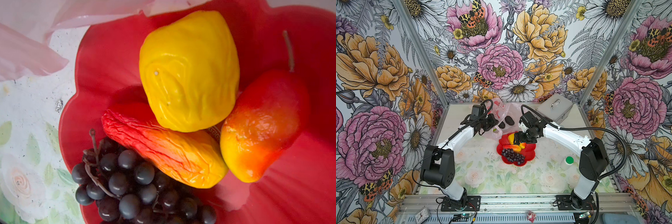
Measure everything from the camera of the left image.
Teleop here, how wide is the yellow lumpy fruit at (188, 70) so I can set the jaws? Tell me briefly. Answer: 6.4 centimeters wide.
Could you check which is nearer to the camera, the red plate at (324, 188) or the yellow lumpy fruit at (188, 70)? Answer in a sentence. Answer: It's the yellow lumpy fruit.
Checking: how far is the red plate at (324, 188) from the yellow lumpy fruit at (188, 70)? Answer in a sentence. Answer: They're about 12.5 centimeters apart.
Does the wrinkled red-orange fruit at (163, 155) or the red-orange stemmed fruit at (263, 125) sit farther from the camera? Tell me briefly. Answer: The wrinkled red-orange fruit, I'd say.
